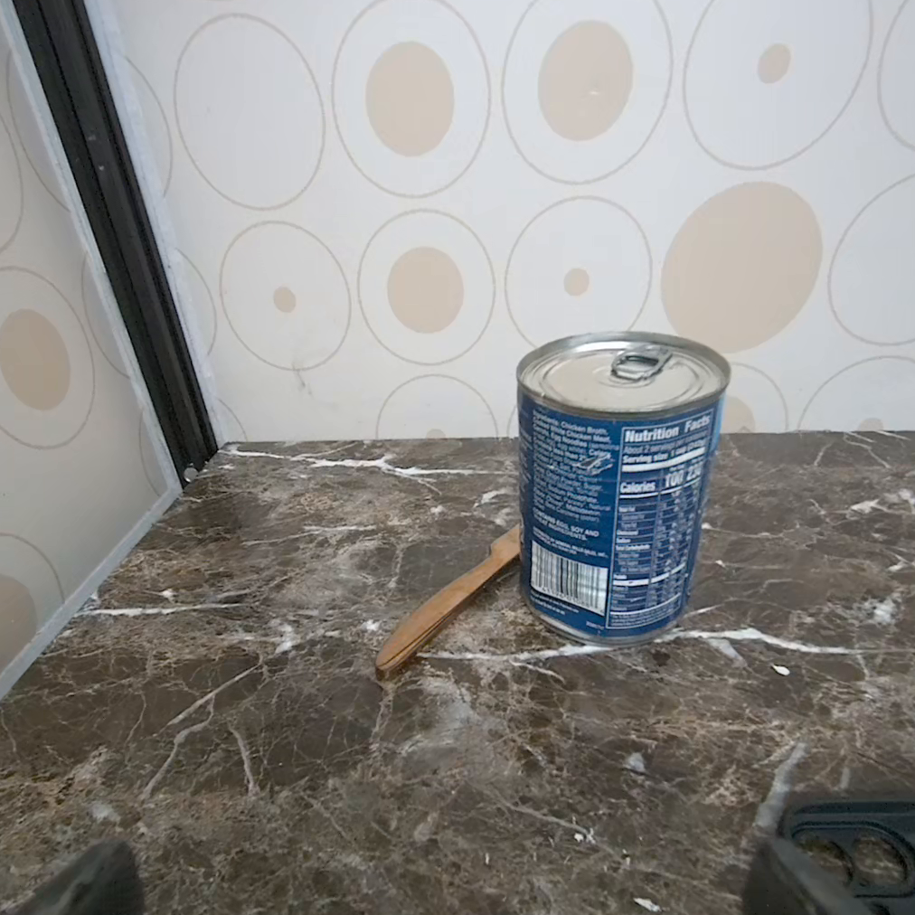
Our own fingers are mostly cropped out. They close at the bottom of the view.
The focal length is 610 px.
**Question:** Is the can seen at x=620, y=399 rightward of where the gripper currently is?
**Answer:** yes

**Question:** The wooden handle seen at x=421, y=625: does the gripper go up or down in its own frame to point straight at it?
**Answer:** down

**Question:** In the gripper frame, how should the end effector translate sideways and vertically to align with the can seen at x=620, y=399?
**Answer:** right 7.3 centimetres; up 2.4 centimetres

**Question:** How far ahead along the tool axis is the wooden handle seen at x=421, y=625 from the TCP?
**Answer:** 18.3 centimetres

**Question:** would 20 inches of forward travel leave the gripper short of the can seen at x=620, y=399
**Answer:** no

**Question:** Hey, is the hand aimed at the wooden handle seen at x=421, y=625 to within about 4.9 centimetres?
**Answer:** no

